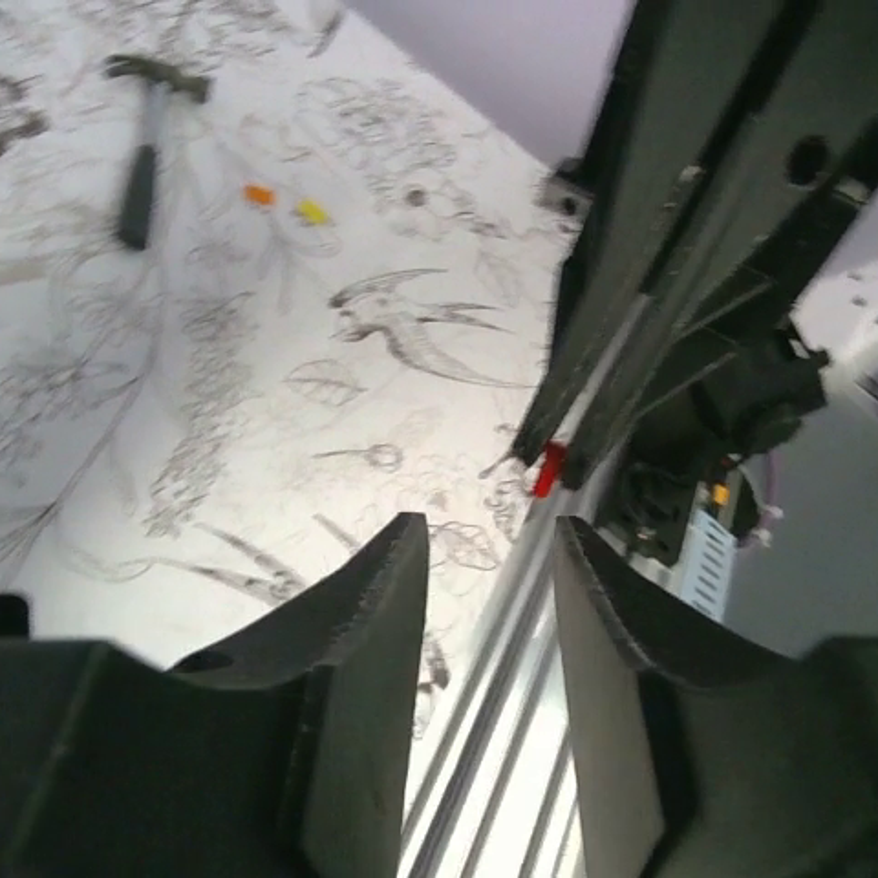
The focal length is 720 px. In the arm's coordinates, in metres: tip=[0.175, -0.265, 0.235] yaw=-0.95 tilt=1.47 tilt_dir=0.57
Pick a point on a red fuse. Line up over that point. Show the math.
Red fuse: at (555, 452)
Where the gripper would land: (238, 733)
Error right in the picture ≈ 0.013 m
Error up in the picture ≈ 0.014 m
Picture right, in the arm's axes = (cos(yaw), sin(yaw)) = (cos(-0.95), sin(-0.95)) = (0.582, -0.813)
Picture up, in the arm's axes = (-sin(yaw), cos(yaw)) = (0.813, 0.582)
Move = error right × picture right + error up × picture up = 0.013 × (0.582, -0.813) + 0.014 × (0.813, 0.582) = (0.019, -0.002) m
New position = tip + move = (0.175, -0.265) + (0.019, -0.002) = (0.194, -0.267) m
Length of the move = √(0.019² + (-0.002)²) = 0.019 m
Lined up to begin with (within 0.02 m)? 0.019 < 0.02, so yes
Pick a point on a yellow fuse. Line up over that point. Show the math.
Yellow fuse: at (310, 211)
Where the gripper would land: (238, 733)
Error right in the picture ≈ -0.017 m (as if seen from straight overhead; perspective puts the point's pixel right of the landing spot)
Error up in the picture ≈ 0.347 m
Picture right, in the arm's axes = (cos(yaw), sin(yaw)) = (cos(-0.95), sin(-0.95)) = (0.582, -0.813)
Picture up, in the arm's axes = (-sin(yaw), cos(yaw)) = (0.813, 0.582)
Move = error right × picture right + error up × picture up = -0.017 × (0.582, -0.813) + 0.347 × (0.813, 0.582) = (0.272, 0.216) m
New position = tip + move = (0.175, -0.265) + (0.272, 0.216) = (0.447, -0.049) m
Length of the move = √(0.272² + 0.216²) = 0.347 m
Lined up to begin with (within 0.02 m)? 0.347 ≥ 0.02, so no
